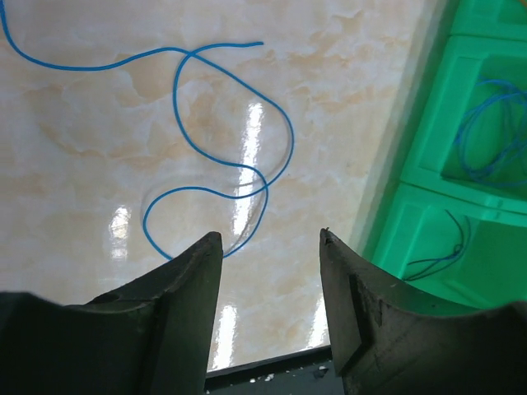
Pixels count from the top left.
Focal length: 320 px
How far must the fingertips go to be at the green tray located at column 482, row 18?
My estimate: 24.0 cm.

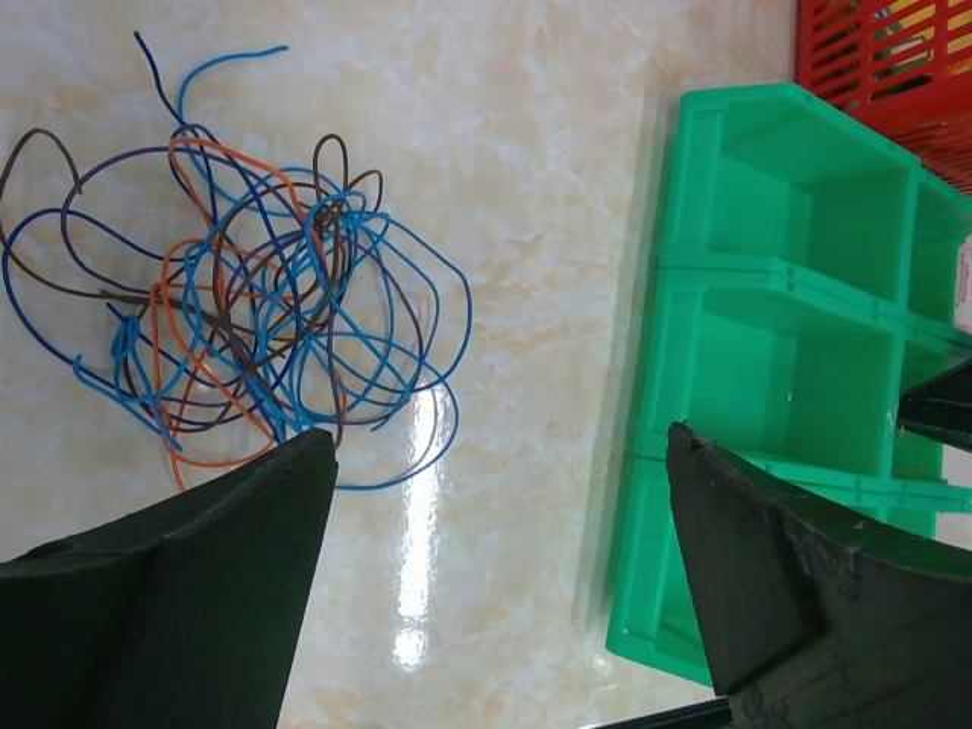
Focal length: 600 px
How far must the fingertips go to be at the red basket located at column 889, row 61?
My estimate: 44.7 cm.

